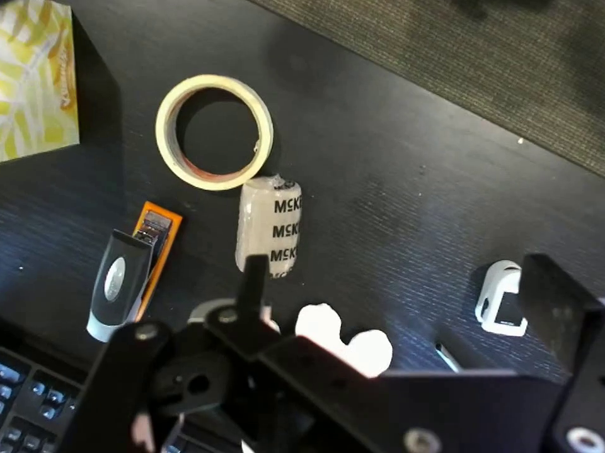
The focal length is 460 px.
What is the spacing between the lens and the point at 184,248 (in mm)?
435

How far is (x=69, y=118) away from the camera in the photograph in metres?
0.39

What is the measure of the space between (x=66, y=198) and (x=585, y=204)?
466mm

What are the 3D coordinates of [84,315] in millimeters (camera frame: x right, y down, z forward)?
(-214, 88, 459)

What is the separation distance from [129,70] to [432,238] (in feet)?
0.99

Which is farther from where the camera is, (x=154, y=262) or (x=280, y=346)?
(x=154, y=262)

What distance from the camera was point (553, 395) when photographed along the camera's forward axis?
9.0 centimetres

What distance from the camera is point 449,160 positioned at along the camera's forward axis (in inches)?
15.76

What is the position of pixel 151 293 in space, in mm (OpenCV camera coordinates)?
(-138, 61, 425)

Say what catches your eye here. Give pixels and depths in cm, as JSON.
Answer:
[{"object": "tape", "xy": [167, 129], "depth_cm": 38.1}]

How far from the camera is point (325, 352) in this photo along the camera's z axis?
94 mm

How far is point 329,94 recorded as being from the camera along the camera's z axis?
0.39 metres

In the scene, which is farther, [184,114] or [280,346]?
[184,114]

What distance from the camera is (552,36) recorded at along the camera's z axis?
84.3cm

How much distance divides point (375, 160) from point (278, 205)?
0.326 feet

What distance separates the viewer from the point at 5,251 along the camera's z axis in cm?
44.4

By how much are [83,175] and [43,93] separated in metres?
0.09

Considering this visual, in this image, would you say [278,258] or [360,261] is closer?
[278,258]
